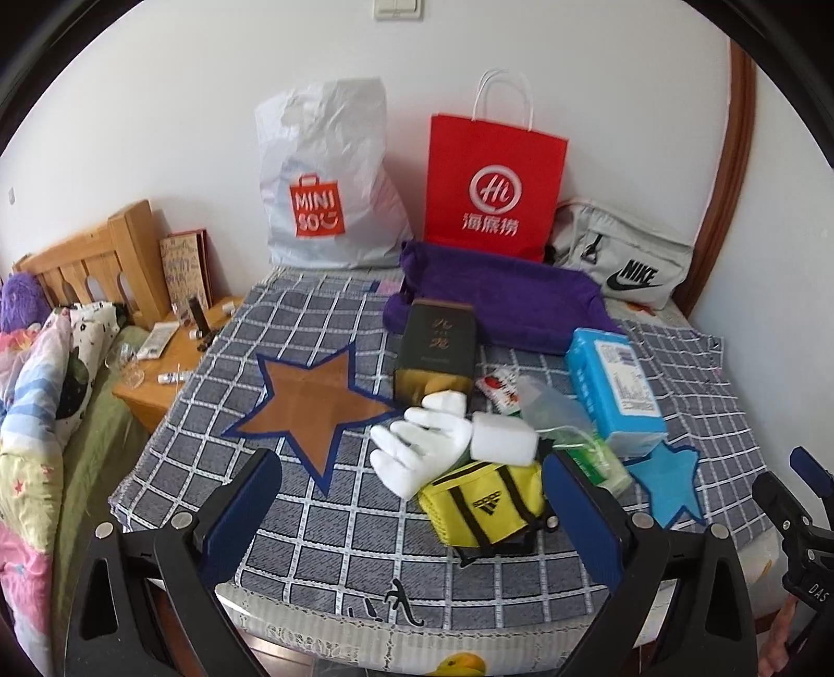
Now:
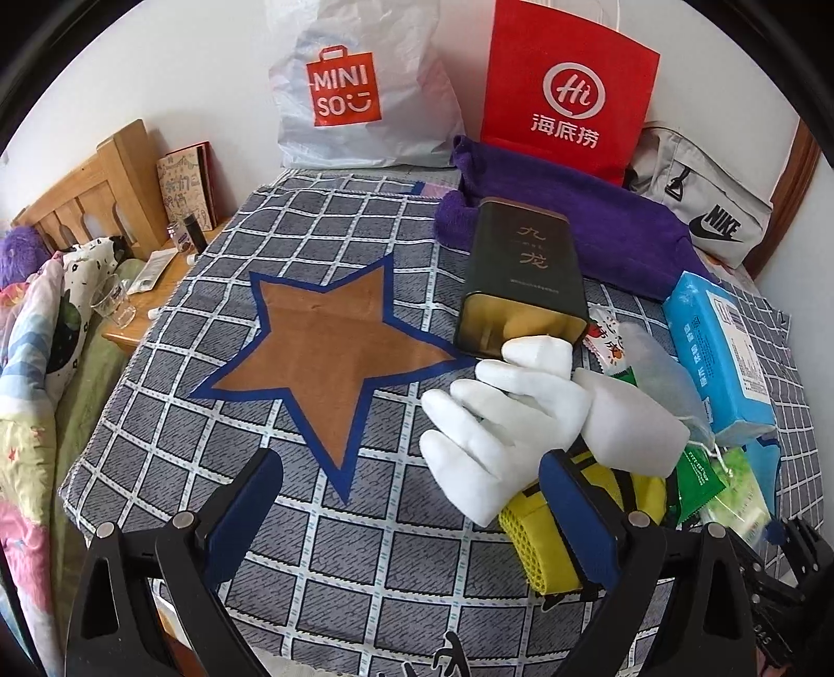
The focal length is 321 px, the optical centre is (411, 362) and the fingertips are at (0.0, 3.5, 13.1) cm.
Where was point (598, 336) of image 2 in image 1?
[499, 388]
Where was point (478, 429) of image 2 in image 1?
[403, 446]
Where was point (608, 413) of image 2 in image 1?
[483, 434]
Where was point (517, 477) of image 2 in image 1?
[427, 474]
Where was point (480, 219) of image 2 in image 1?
[409, 317]
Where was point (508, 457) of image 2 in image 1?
[421, 462]
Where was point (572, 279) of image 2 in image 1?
[465, 353]
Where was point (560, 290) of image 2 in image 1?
[453, 361]
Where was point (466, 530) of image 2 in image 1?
[402, 512]
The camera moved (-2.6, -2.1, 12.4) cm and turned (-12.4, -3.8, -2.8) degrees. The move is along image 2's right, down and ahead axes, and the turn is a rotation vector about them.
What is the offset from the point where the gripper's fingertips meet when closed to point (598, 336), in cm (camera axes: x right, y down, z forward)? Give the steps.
Same point in image 1: (499, 388)
Lens distortion: too large to triangulate
Depth ~ 22.5 cm
Right of the camera ~ 14.9 cm
Down from the camera ~ -2.0 cm
Offset = (right, down, depth) - fingertips = (14.9, -2.0, 22.5) - (0.0, 3.5, 13.1) = (14.9, -5.5, 9.4) cm
If I closed now, would that point be between the fingertips? no
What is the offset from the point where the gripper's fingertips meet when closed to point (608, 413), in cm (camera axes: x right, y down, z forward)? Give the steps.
Same point in image 1: (483, 434)
Lens distortion: too large to triangulate
Depth ~ 13.3 cm
Right of the camera ~ 9.5 cm
Down from the camera ~ 2.5 cm
Offset = (right, down, depth) - fingertips = (9.5, 2.5, 13.3) - (0.0, 3.5, 13.1) = (9.5, -1.0, 0.2) cm
If I closed now, would that point be between the fingertips? no
